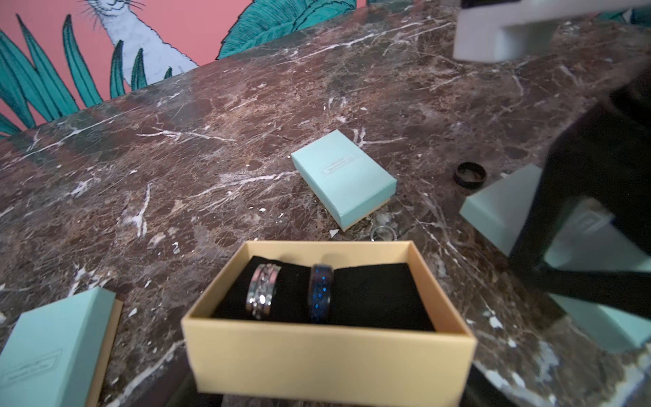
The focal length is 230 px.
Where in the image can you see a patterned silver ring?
(262, 296)

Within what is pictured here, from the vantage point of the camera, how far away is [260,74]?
1.266 ft

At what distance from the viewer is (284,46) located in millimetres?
447

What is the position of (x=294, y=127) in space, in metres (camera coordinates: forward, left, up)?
(0.281, 0.031, 0.081)

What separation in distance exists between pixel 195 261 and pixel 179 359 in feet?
0.416

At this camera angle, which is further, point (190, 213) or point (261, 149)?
point (261, 149)

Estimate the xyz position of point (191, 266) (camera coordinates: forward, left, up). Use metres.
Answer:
(0.187, 0.105, -0.053)

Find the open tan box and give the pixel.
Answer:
[328,352]

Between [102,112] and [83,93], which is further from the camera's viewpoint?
[83,93]

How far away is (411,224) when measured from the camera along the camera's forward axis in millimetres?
179

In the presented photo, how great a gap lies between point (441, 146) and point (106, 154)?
0.422 m

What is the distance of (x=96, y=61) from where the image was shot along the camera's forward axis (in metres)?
0.414

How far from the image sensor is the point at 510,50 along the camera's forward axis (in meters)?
0.098

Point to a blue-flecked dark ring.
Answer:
(320, 298)

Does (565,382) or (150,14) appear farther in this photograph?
(150,14)

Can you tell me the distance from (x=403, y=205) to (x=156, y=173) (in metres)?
0.276

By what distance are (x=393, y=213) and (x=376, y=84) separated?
19.7cm

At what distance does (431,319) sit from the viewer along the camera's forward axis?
7.7 cm

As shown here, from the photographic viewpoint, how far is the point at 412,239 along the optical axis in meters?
0.172

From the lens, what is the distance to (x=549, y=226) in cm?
8.7
